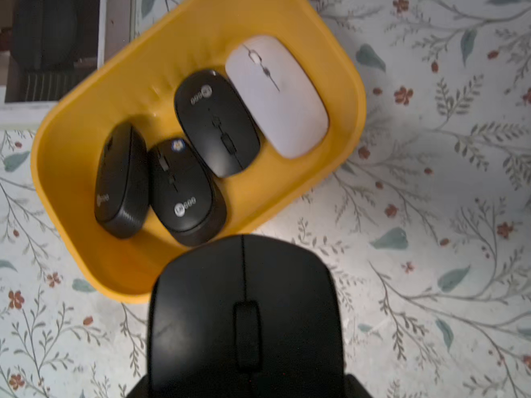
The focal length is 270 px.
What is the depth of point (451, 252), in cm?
24.3
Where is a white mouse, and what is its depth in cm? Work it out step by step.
Pixel: (270, 81)
Edges: (244, 42), (313, 147)
Size in pixels = √((313 - 244)² + (147 - 42)²) = 126 px
Actual size ≈ 10.7 cm
Depth = focal length × actual size / size in pixels = 270 × 10.7 / 126 = 22.9 cm
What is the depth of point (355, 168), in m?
0.254
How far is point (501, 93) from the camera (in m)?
0.244
